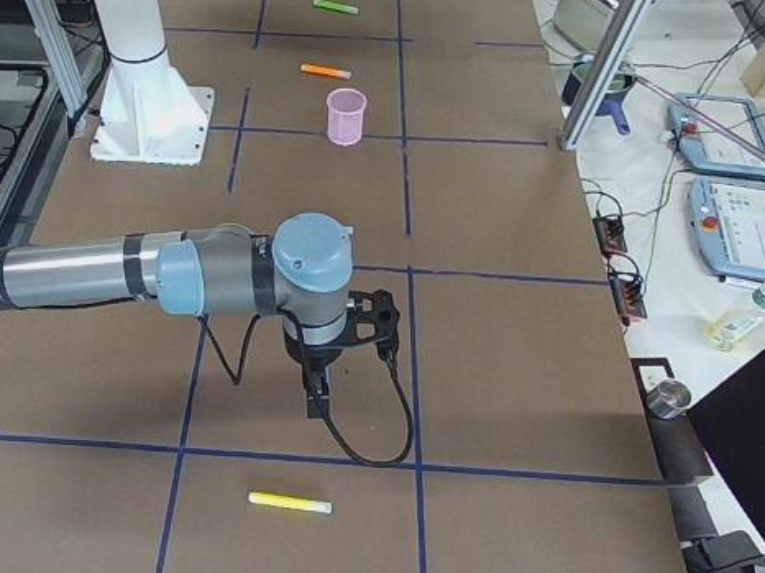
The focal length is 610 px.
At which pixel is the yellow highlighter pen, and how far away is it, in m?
(265, 499), 0.970 m
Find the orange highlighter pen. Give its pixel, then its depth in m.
(307, 68), 1.613 m
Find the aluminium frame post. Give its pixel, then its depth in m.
(636, 2), 1.130 m
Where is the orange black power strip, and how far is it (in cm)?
(627, 289), 129.0 cm
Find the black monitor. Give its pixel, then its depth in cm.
(759, 430), 86.0 cm
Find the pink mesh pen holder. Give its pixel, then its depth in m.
(345, 119), 1.418 m
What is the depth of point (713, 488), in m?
1.08
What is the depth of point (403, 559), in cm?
92.9
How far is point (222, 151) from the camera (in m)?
1.44
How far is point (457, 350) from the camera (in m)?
1.14
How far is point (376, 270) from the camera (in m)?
1.24
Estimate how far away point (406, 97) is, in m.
1.55
